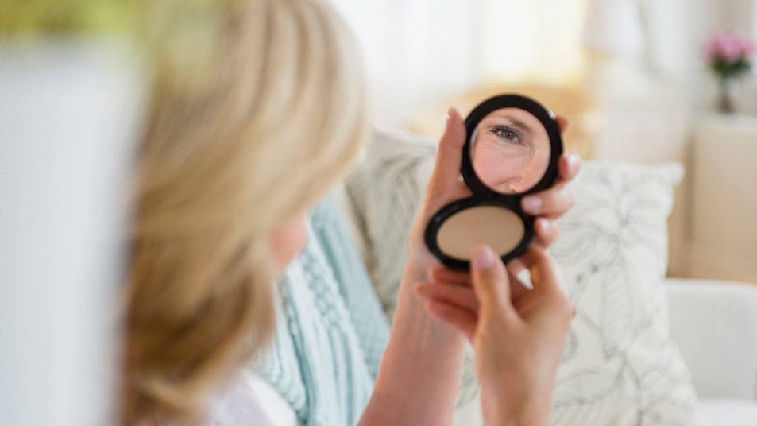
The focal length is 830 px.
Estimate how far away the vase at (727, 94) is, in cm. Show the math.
Edges: (726, 78), (726, 114)
Physical span ≈ 15.3 cm
Span in pixels = 114 − 78 = 36 px
Depth = focal length × physical span ÷ span in pixels = 830 × 15.3 ÷ 36 = 352.8 cm
